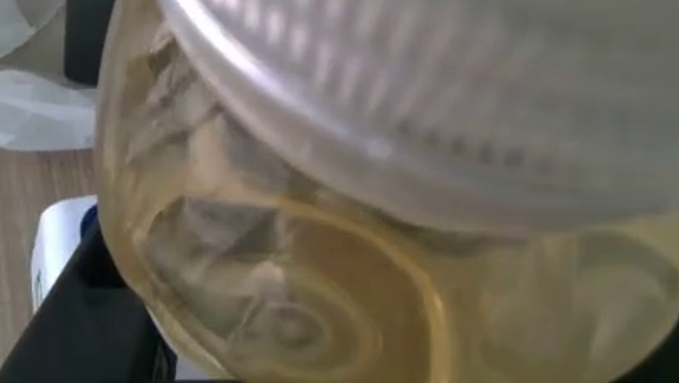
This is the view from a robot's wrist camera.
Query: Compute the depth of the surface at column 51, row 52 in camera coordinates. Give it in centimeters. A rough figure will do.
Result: 27 centimeters
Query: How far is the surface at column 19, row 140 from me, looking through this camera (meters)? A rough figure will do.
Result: 0.23 meters
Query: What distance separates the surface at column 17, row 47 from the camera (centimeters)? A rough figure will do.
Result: 26 centimeters
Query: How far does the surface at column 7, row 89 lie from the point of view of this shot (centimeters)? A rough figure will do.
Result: 20 centimeters
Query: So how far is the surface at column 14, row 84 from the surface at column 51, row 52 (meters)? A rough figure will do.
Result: 0.08 meters
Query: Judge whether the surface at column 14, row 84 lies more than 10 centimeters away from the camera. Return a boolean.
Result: true
